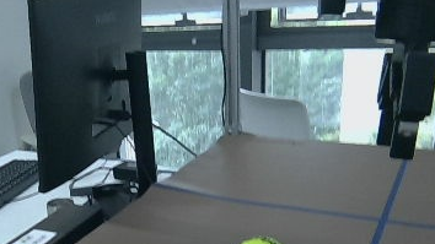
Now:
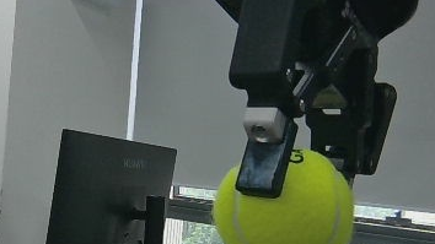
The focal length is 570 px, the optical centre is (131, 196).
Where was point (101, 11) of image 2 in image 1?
out of view
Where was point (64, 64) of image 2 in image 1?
out of view
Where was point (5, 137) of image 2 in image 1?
out of view
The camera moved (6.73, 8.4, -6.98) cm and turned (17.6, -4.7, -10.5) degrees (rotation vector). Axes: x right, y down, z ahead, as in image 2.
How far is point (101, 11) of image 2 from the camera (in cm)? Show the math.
Match in image 1: out of view, so can't triangulate
Depth ≈ 277.7 cm
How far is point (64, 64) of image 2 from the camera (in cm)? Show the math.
Match in image 1: out of view, so can't triangulate
Depth ≈ 261.3 cm
